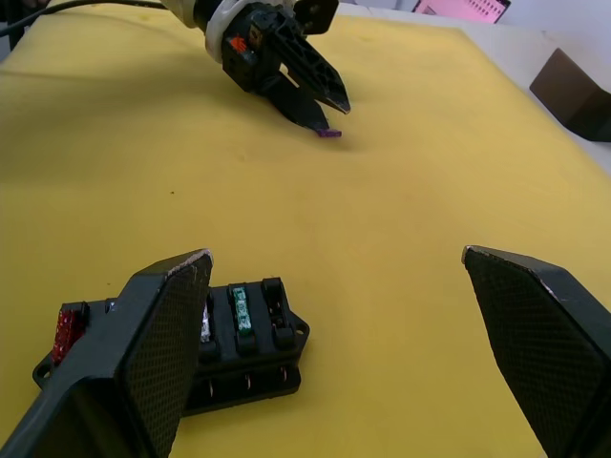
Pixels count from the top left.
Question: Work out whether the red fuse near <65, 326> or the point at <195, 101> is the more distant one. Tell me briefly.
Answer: I'd go with the point at <195, 101>.

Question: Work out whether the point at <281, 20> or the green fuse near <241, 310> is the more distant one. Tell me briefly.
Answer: I'd go with the point at <281, 20>.

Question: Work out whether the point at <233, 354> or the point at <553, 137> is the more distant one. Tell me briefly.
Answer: I'd go with the point at <553, 137>.

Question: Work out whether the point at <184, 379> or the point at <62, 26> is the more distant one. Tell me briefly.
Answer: I'd go with the point at <62, 26>.

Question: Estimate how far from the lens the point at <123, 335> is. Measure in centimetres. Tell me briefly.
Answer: Approximately 6.1 cm.

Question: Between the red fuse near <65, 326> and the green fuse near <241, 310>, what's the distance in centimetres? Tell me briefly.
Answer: Best guess: 6.2 cm.

